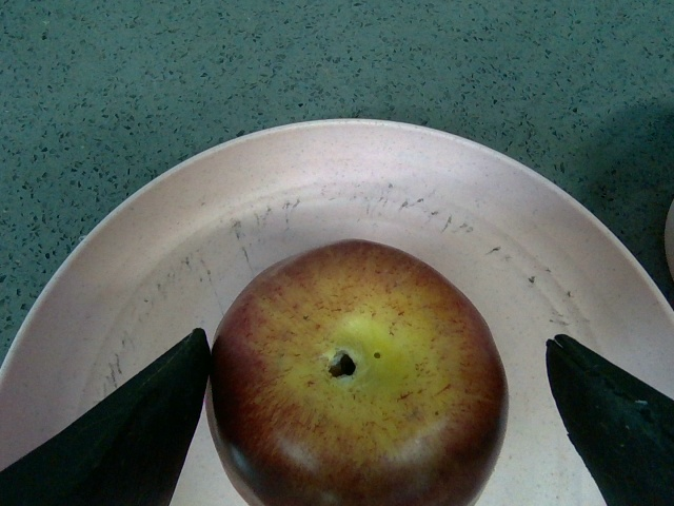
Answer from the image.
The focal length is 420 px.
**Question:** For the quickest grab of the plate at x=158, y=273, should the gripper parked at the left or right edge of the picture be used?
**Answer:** Left.

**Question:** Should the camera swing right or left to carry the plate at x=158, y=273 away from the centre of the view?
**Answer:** Right.

